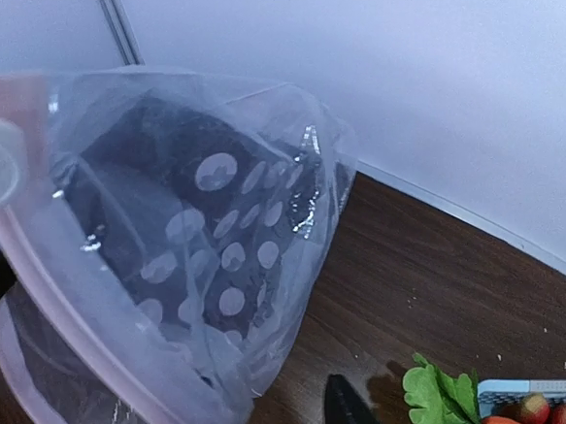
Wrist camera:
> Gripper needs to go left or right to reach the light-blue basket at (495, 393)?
Right.
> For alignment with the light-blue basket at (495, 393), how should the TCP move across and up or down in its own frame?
Right 0.214 m, down 0.154 m.
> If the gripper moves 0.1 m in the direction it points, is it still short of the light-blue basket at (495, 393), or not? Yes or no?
No.
